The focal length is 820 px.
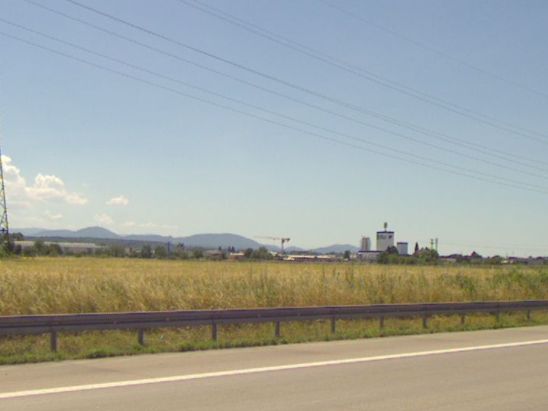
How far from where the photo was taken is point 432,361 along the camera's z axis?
1405cm

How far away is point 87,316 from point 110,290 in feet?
14.0

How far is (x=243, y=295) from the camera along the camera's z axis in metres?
21.9

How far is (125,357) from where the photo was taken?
13.9 metres

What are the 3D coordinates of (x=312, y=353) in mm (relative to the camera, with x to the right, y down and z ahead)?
(681, 2623, 15042)

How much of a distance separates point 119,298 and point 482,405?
11.4m

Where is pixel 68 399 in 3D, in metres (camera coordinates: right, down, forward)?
(-2.40, 2.18, 9.25)

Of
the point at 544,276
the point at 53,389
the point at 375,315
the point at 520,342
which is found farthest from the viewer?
the point at 544,276

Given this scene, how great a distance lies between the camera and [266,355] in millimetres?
14731

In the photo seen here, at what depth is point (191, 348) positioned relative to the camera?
15.9 meters

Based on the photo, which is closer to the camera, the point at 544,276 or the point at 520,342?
the point at 520,342

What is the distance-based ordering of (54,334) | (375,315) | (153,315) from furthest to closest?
1. (375,315)
2. (153,315)
3. (54,334)

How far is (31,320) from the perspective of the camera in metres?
14.1

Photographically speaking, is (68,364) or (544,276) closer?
(68,364)

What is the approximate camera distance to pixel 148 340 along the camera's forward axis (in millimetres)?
15865

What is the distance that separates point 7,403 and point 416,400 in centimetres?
475

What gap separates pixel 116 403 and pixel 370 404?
2.84m

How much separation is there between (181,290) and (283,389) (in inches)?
436

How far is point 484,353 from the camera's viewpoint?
15.6m

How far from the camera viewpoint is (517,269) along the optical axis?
3581 centimetres

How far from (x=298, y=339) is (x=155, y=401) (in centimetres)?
929

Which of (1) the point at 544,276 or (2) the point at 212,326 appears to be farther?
(1) the point at 544,276

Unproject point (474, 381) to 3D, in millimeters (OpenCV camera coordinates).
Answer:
(2717, 2339, 11489)
